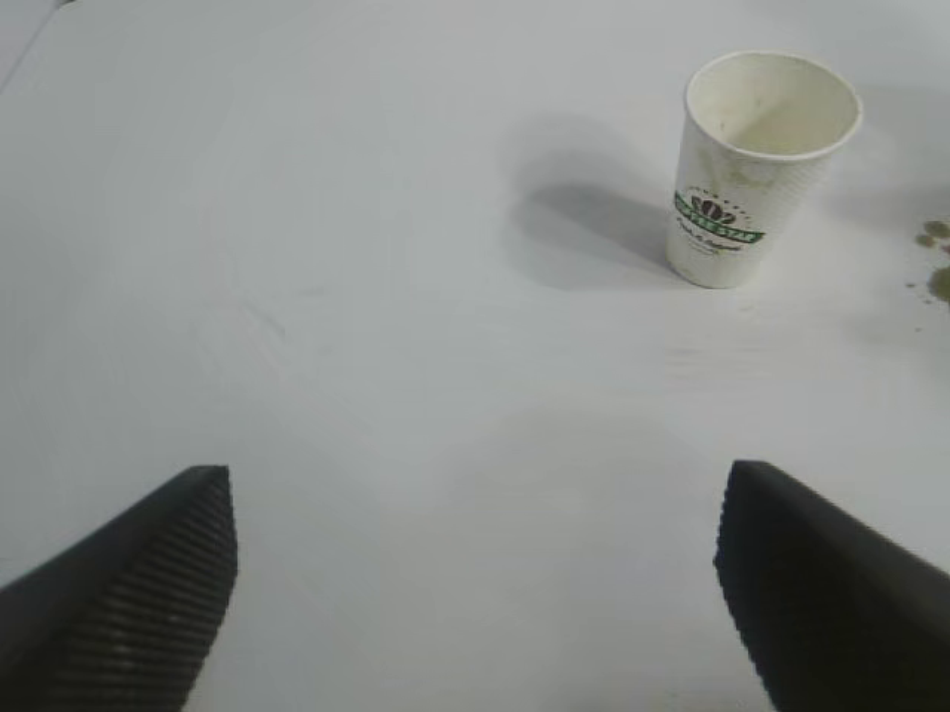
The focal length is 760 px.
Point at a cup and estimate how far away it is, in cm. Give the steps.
Pixel: (750, 169)
Edges: (668, 255), (805, 59)
Apparent span = √((805 − 668)² + (255 − 59)²) = 239 px
True span ≈ 12.7 cm
Depth = focal length × true span ÷ apparent span = 760 × 12.7 ÷ 239 = 40.4 cm
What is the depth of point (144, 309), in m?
0.455
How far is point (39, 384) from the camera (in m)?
0.424
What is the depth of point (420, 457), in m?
0.398
